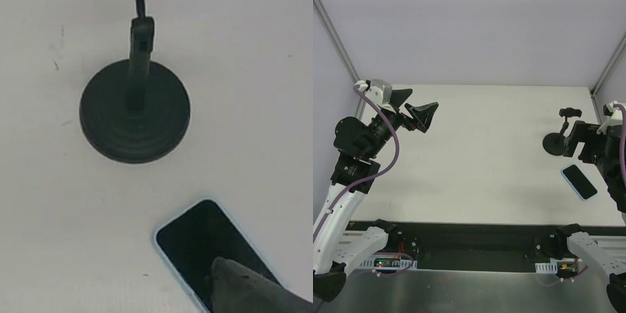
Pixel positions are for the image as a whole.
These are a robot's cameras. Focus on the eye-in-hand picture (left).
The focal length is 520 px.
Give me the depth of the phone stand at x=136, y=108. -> about 52.2cm
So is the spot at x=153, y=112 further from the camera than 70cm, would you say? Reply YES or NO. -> NO
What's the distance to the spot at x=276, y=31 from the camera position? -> about 58.4cm
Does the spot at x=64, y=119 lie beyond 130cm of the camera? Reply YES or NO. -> NO
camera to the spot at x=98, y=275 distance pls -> about 47.8cm
